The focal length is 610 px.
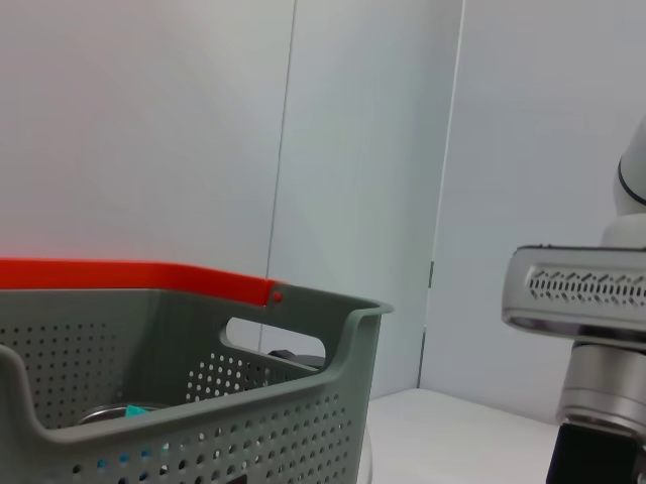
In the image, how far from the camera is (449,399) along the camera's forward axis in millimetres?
945

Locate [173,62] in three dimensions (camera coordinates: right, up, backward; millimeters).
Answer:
(-129, 167, -559)

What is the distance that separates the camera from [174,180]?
0.573 metres

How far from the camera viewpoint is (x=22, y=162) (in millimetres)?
465

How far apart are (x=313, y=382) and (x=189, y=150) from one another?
316mm

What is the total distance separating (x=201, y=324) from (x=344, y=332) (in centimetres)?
21.4

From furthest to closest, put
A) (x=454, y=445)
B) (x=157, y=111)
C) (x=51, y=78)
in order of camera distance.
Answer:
(x=454, y=445), (x=157, y=111), (x=51, y=78)

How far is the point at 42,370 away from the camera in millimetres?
484

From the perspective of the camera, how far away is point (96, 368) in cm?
52.1

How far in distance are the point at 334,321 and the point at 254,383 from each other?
3.81 inches

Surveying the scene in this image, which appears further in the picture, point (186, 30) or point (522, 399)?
point (522, 399)

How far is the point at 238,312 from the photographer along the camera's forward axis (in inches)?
20.90

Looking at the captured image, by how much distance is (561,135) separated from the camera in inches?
34.95

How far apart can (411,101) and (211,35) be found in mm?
380

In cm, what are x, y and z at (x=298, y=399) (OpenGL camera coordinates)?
(-1.0, -8.5, -34.1)

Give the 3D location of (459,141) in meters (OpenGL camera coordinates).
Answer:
(0.227, 0.166, -0.977)

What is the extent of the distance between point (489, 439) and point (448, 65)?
21.89 inches

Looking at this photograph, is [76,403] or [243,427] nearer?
[243,427]

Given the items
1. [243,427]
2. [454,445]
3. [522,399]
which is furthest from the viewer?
[522,399]

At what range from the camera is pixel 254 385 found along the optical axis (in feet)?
1.667

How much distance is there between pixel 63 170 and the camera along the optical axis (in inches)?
19.29

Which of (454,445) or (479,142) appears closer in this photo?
(454,445)

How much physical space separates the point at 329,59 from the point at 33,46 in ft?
1.181
